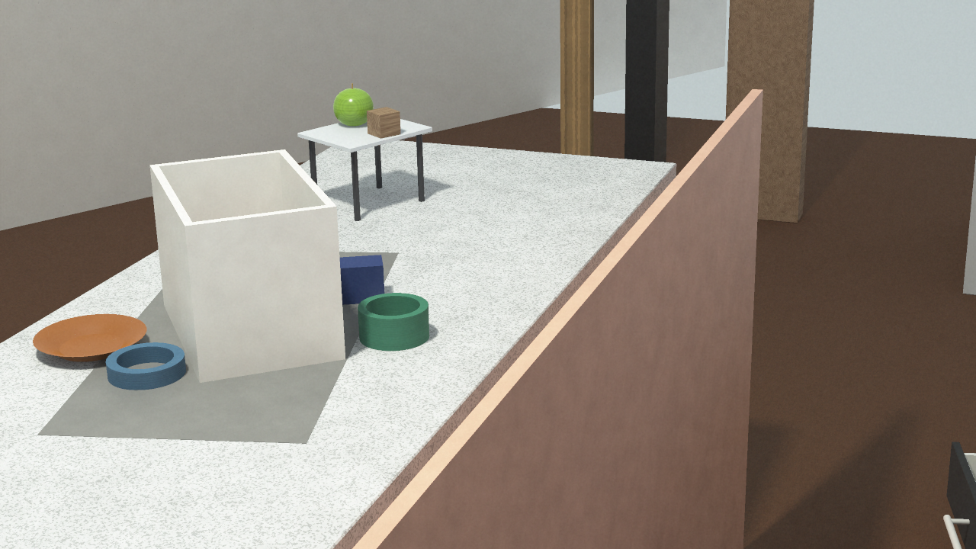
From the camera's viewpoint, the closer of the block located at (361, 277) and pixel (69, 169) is the block located at (361, 277).
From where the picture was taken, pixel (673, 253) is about 7.5 feet away.
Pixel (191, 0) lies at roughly 18.3 feet from the camera.
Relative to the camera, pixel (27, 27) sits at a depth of 17.1 feet.
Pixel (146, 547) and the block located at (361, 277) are 2.4 feet apart.
